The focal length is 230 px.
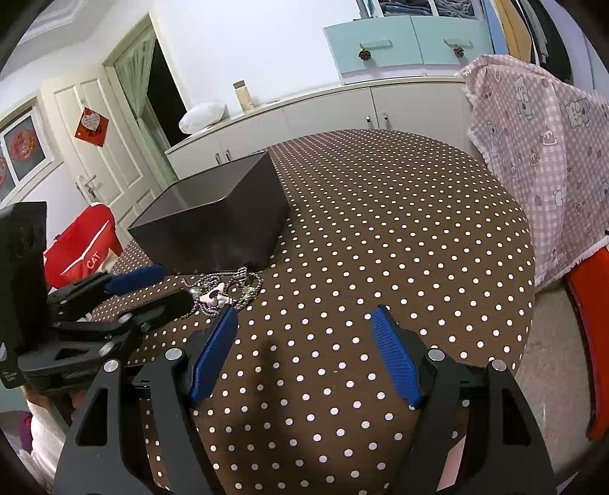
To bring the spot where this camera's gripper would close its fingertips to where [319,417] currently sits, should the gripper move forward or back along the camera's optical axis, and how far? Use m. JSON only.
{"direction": "back", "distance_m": 0.035}

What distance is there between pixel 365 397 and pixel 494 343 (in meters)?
0.075

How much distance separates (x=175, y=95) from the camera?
1567mm

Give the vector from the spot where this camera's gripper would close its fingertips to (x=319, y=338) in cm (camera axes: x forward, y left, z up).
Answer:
(0.0, -0.8, -1.5)

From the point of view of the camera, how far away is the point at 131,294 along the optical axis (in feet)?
0.737

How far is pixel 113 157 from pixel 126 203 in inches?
17.32

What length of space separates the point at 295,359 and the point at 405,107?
3.131 feet

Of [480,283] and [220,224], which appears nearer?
[480,283]

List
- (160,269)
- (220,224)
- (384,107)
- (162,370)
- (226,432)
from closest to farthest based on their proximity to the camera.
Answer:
1. (162,370)
2. (226,432)
3. (220,224)
4. (160,269)
5. (384,107)

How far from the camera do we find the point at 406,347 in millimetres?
78

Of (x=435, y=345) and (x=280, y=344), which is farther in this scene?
(x=280, y=344)

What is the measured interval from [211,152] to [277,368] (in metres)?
1.201

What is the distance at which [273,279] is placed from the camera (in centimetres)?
17.6

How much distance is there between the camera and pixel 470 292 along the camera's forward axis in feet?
0.374

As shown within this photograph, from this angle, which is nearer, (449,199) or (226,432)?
(226,432)

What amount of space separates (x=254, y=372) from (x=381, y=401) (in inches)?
2.88

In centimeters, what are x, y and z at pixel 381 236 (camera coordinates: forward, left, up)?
(17.4, -5.9, 0.9)

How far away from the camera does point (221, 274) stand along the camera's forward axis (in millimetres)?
197

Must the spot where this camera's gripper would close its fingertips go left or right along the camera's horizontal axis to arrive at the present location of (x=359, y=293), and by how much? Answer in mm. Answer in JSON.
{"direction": "right", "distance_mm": 34}

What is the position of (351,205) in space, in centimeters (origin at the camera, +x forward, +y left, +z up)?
(21.8, -4.5, 4.1)

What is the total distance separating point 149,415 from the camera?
0.350 feet

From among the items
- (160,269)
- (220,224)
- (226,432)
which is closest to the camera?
(226,432)

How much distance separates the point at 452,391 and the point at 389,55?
1076 mm

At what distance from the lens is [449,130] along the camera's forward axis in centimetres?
73.4

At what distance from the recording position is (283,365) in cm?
12.2

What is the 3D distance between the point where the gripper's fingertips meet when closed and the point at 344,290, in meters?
0.033

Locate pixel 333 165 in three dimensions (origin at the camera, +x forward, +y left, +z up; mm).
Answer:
(302, -40, 111)
